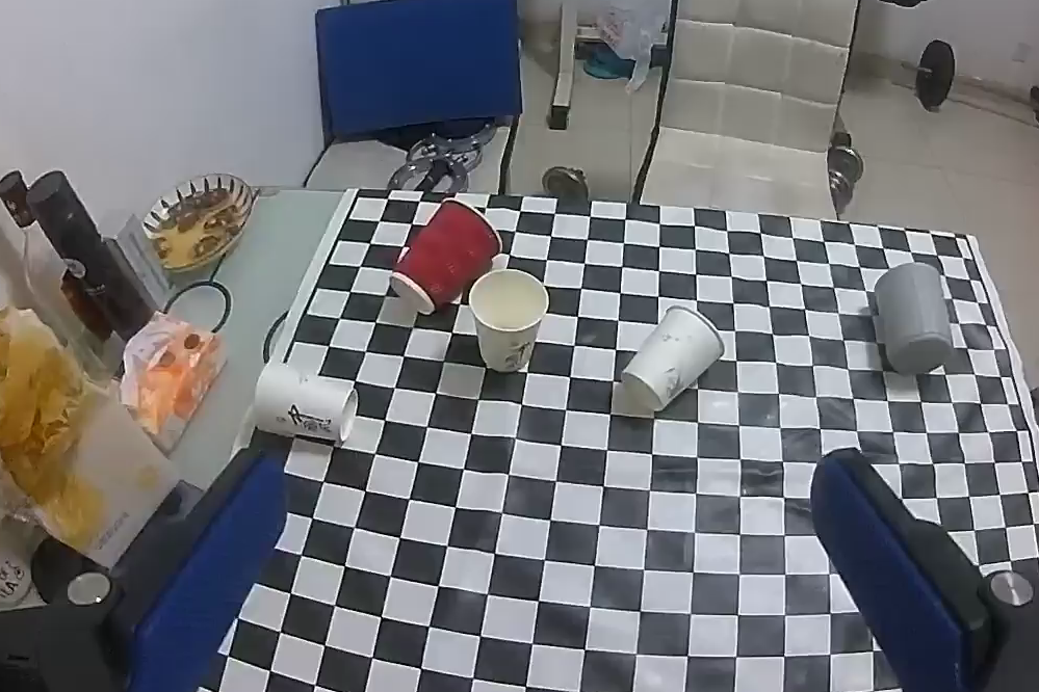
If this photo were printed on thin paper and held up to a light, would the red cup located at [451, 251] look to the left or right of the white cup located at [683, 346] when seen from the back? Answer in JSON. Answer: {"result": "right"}
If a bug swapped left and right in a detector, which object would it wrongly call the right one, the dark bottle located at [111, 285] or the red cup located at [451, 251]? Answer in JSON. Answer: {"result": "the dark bottle"}
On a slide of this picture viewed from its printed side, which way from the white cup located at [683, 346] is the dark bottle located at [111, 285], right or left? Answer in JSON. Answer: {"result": "left"}
